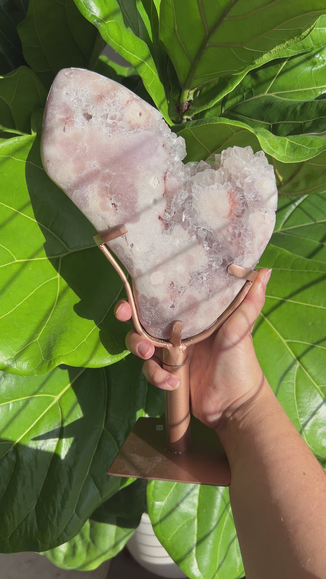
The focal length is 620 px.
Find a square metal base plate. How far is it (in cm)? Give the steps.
Pixel: (169, 463)
Edge pixels: (119, 451), (227, 461)
Span in pixels = sqrt((227 - 119)^2 + (461 - 451)^2) = 108 px
Real span: about 8.7 cm
Depth = focal length * real span / span in pixels = 620 * 8.7 / 108 = 49.9 cm
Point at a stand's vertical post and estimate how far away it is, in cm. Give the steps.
Pixel: (177, 395)
Edge pixels: (177, 321), (178, 452)
Span in pixels = sqrt((178 - 177)^2 + (452 - 321)^2) = 131 px
Real span: about 10.5 cm
Depth = focal length * real span / span in pixels = 620 * 10.5 / 131 = 49.7 cm
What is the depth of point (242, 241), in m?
0.445
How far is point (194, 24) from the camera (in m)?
0.466
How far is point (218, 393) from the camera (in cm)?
53.9
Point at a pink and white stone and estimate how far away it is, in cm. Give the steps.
Pixel: (157, 198)
Edge pixels: (56, 78), (236, 293)
Span in pixels = sqrt((236 - 56)^2 + (293 - 78)^2) = 280 px
Real span: about 19.7 cm
Depth = focal length * real span / span in pixels = 620 * 19.7 / 280 = 43.6 cm
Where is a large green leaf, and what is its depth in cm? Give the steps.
Pixel: (104, 531)
Edge pixels: (63, 568), (146, 491)
Span in pixels = sqrt((146 - 63)^2 + (568 - 491)^2) = 113 px
Real span: about 13.1 cm
Depth = focal length * real span / span in pixels = 620 * 13.1 / 113 = 71.9 cm
